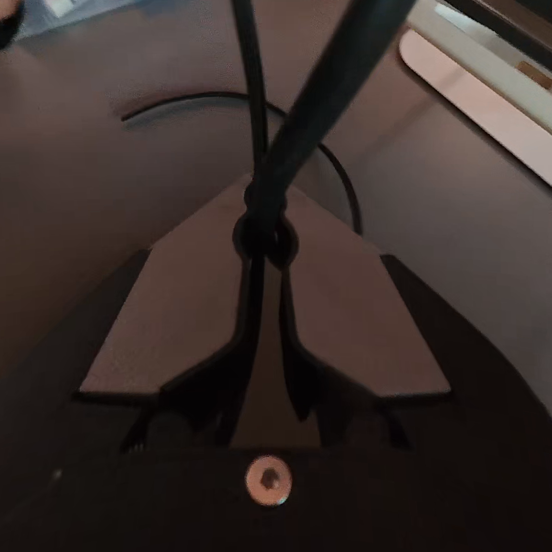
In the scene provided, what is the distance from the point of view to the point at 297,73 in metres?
0.29

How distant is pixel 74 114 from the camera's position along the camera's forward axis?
28.4cm

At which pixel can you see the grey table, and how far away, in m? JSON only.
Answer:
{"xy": [57, 204], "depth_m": 0.262}

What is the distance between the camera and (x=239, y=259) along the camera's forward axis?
9.5cm

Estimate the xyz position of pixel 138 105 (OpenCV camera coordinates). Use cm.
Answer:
(-10.9, -13.6, 28.4)

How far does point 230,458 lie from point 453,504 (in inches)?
1.13

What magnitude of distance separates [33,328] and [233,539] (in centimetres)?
23.6

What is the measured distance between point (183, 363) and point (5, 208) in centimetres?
26.6

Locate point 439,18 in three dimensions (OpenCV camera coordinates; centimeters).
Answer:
(8.2, -12.9, 17.6)

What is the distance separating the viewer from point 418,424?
0.07 m

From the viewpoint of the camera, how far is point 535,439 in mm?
64

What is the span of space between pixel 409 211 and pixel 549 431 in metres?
0.20

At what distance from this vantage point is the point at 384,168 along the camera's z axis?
0.26 meters

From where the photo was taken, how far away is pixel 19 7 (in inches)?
8.21

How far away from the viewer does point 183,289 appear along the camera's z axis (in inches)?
3.37
